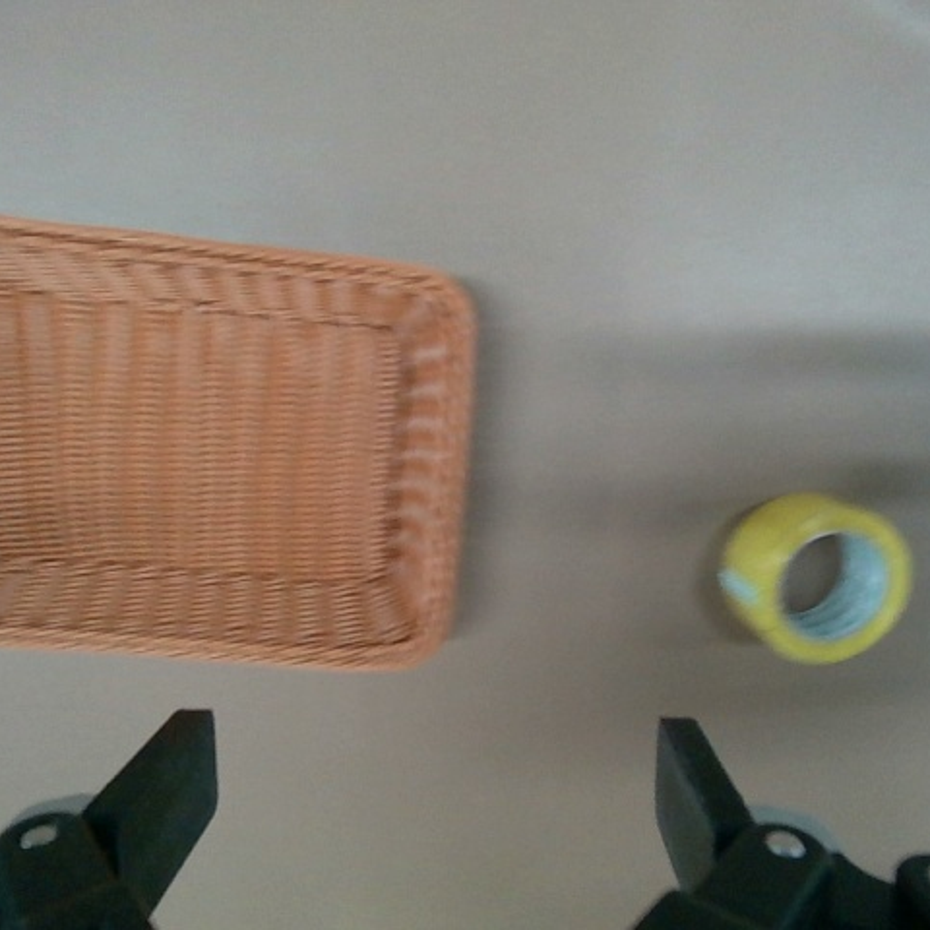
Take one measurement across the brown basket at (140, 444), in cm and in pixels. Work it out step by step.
True size ≈ 24.5 cm
Edge pixels: (142, 652), (169, 236)
Size in pixels = √((169 - 142)² + (652 - 236)²) = 417 px
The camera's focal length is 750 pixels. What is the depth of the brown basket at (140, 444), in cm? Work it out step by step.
Distance from the camera = focal length · true size / size in pixels = 750 · 24.5 / 417 = 44.1 cm
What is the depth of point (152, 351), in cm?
47.2
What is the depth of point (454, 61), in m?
0.458
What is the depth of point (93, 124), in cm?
44.6
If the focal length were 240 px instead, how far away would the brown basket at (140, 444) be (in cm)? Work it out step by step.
Distance from the camera = focal length · true size / size in pixels = 240 · 24.5 / 417 = 14.1 cm
